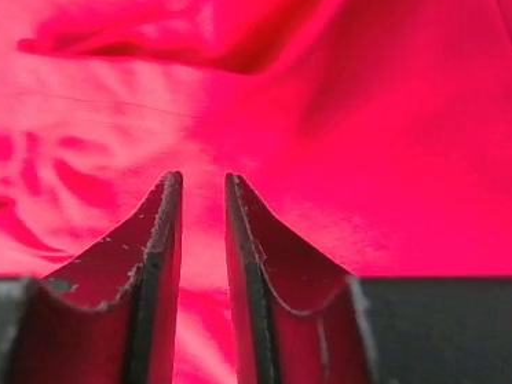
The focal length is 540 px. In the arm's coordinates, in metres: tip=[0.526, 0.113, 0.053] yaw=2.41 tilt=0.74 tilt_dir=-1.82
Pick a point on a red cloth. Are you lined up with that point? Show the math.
Red cloth: at (384, 26)
Spot straight below the gripper: (234, 158)
Error right in the picture ≈ 0.043 m
Error up in the picture ≈ 0.043 m
Picture right, in the arm's axes = (cos(yaw), sin(yaw)) = (cos(2.41), sin(2.41)) = (-0.744, 0.668)
Picture up, in the arm's axes = (-sin(yaw), cos(yaw)) = (-0.668, -0.744)
Move = error right · picture right + error up · picture up = 0.043 · (-0.744, 0.668) + 0.043 · (-0.668, -0.744) = (-0.061, -0.003) m
New position = tip + move = (0.526, 0.113) + (-0.061, -0.003) = (0.465, 0.110) m
Distance to move = √((-0.061)² + (-0.003)²) = 0.061 m
Lined up (within 0.02 m)? 0.061 ≥ 0.02, so no
